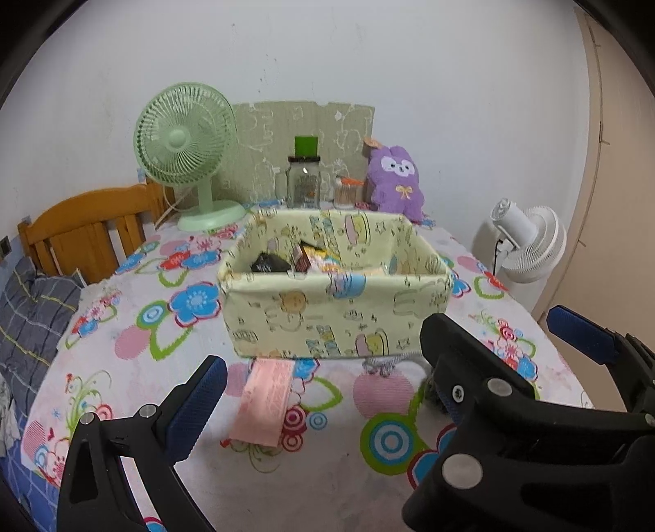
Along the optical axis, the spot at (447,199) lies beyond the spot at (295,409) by 52.2 cm.
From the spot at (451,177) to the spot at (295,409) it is 77.0 cm.
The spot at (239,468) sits 14.4 cm from the camera.
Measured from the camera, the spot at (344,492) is 13.6 cm away.
